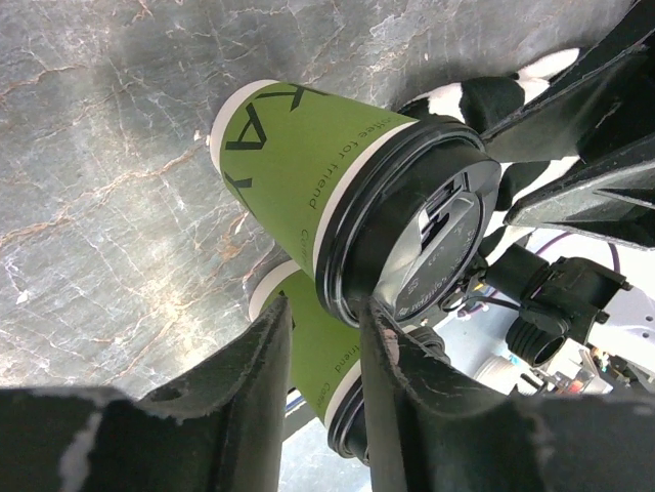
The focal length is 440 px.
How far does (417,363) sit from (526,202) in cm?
12.9

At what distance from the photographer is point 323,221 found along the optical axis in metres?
0.149

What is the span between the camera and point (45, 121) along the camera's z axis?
166 mm

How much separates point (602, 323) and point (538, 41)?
28.3 centimetres

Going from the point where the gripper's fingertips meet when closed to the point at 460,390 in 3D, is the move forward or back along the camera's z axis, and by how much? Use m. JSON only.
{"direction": "back", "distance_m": 0.077}

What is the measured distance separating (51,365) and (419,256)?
19.3cm

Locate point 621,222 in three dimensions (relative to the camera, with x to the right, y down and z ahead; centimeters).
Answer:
(14.1, -1.1, 21.0)

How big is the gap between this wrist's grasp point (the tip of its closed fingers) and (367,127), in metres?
0.064

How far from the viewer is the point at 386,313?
0.123 meters

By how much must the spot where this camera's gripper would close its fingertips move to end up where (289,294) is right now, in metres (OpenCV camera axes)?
(-0.023, 0.012, 0.130)

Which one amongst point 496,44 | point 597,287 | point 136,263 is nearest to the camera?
point 136,263

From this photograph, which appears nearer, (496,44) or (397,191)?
(397,191)

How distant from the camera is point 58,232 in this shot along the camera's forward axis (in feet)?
0.627

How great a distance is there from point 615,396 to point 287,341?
0.099m

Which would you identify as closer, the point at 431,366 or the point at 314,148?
the point at 431,366

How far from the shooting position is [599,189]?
18.6 cm

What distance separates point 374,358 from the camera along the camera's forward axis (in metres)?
0.097

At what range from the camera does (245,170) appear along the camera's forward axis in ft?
0.630

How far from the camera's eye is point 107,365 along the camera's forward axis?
0.809 ft

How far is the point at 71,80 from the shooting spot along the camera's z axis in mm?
165

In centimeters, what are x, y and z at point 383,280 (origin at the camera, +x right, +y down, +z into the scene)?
(1.8, 1.1, 14.3)

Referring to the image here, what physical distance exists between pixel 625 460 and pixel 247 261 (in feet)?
0.851

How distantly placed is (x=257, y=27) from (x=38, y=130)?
0.103 metres

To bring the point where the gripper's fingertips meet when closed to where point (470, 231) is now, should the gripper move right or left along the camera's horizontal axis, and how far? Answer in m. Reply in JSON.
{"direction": "right", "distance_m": 0.057}

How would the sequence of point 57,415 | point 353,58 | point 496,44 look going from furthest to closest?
point 496,44
point 353,58
point 57,415

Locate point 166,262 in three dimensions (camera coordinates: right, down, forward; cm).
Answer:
(-8.6, 0.9, 23.8)

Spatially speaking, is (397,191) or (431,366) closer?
(431,366)
